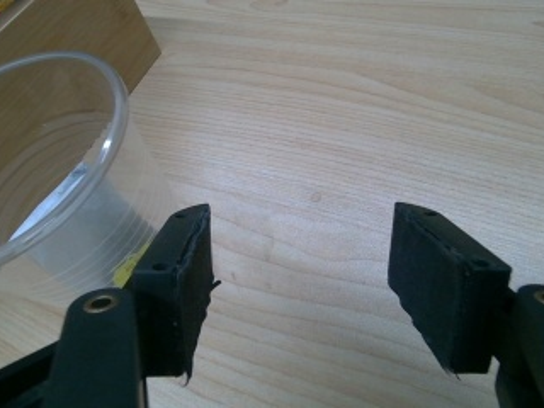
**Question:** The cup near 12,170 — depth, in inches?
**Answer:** 4.9 inches

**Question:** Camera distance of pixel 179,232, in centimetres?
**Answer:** 8.5 centimetres

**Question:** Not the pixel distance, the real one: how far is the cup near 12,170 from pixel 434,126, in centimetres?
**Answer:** 18.1 centimetres

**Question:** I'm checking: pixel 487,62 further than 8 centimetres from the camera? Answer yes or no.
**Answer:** yes

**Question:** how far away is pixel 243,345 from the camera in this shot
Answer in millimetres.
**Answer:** 147 millimetres

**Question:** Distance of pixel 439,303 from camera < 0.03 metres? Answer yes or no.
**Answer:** no

